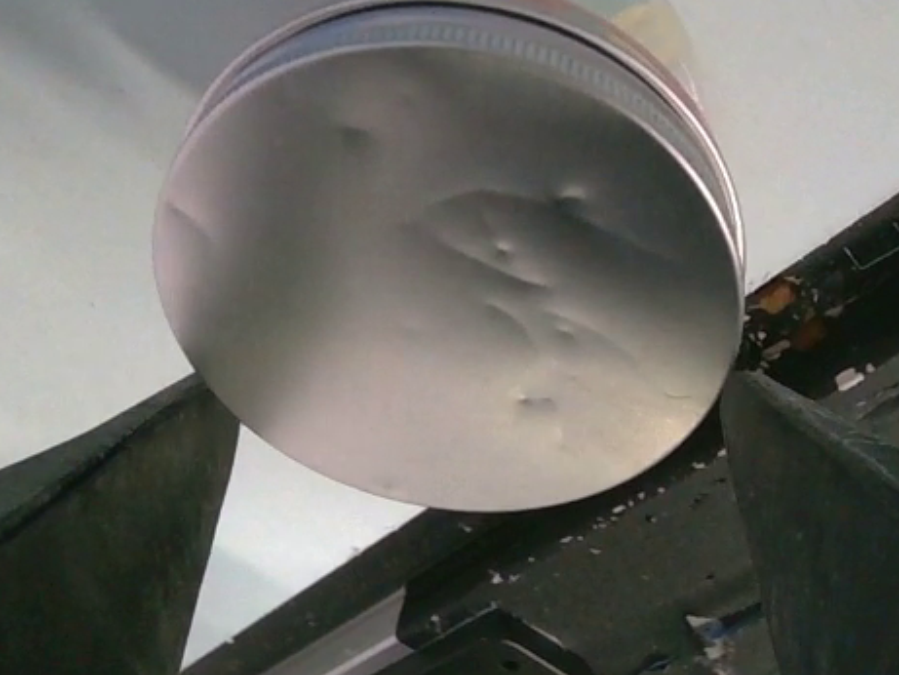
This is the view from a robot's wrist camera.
| fingertip-to-round metal lid distance (m) | 0.05 |
